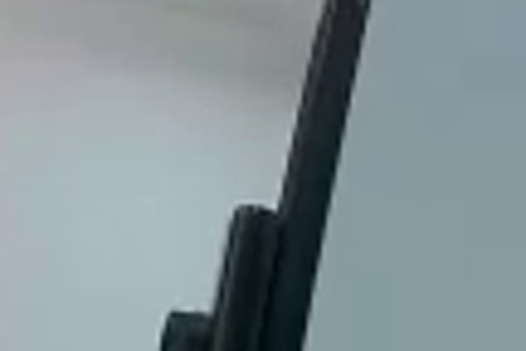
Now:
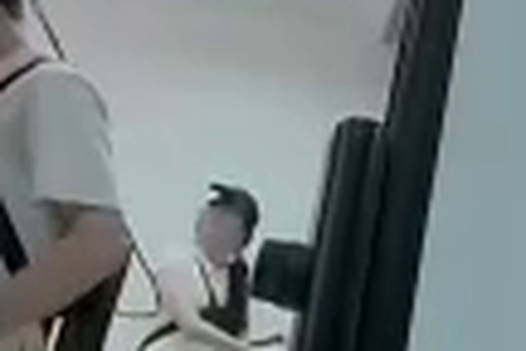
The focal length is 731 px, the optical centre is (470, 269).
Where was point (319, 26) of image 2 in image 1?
[248, 29]
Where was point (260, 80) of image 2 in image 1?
[188, 80]
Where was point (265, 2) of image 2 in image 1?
[195, 4]
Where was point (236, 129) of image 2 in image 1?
[162, 129]
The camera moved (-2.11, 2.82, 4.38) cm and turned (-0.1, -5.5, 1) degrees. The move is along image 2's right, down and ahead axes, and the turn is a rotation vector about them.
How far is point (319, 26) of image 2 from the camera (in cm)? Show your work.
In image 1: (248, 29)
Lens distortion: too large to triangulate
Estimated depth ≈ 349.4 cm
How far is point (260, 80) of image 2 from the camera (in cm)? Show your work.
In image 1: (188, 80)
Lens distortion: too large to triangulate
Estimated depth ≈ 337.7 cm
